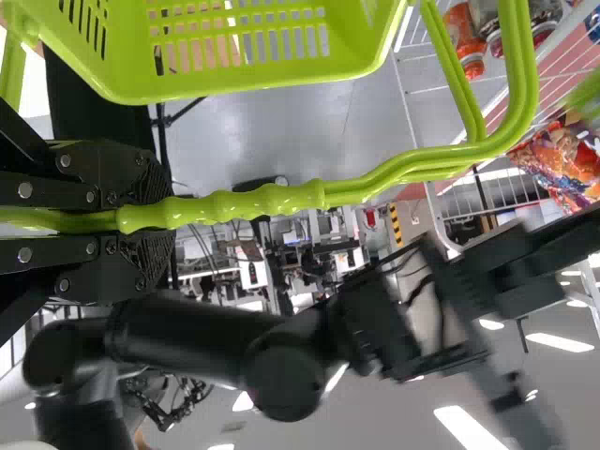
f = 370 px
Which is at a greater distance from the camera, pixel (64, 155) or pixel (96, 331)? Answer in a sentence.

The more distant is pixel (96, 331).

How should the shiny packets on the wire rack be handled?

Hold them gently so that the packaging and whatever is inside don't get crushed.

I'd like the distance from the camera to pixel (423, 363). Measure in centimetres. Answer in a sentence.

It's 29.0 cm away.

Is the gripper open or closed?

It is closed around the green bar.

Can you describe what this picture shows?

A black gripper holds a bright green bar beside a green plastic basket, with a blurry robot arm, a wire rack of colourful packets and a room full of equipment in view.

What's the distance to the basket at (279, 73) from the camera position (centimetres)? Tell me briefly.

Somewhere near 34.2 cm.

